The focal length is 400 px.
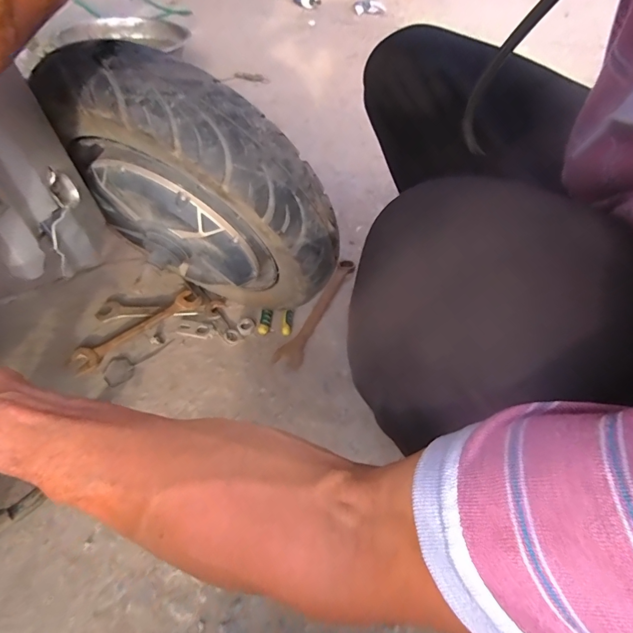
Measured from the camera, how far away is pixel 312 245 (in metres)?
0.411

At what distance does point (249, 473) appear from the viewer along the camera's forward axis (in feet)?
0.718

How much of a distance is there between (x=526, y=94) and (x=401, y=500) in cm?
62.1

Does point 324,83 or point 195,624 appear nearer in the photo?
point 195,624

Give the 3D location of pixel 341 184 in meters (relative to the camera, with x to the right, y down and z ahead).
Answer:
(0.058, -0.312, 0.941)

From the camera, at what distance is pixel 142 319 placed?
2.030 ft

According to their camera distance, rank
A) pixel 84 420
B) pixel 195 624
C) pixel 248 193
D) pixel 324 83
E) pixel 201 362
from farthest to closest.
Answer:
pixel 324 83, pixel 201 362, pixel 195 624, pixel 248 193, pixel 84 420

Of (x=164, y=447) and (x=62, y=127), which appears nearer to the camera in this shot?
(x=164, y=447)

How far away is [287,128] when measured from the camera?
3.814 feet

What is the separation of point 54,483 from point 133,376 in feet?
1.119

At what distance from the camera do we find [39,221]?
36.9 centimetres

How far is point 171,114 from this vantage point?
1.051ft

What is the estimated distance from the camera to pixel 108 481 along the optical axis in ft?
0.735

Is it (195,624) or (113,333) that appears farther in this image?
(113,333)

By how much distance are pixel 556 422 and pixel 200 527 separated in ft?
0.577

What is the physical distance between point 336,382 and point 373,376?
1.205ft

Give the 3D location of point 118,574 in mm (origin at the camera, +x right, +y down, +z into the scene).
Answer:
(-204, 265, 408)

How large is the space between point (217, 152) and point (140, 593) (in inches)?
17.06

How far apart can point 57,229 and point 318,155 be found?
789 millimetres

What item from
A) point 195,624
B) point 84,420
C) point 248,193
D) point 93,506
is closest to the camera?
point 93,506

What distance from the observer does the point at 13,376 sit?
271 millimetres

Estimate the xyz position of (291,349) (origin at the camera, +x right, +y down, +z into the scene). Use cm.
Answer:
(-3.7, 5.0, 59.5)

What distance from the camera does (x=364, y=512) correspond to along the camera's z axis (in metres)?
0.194
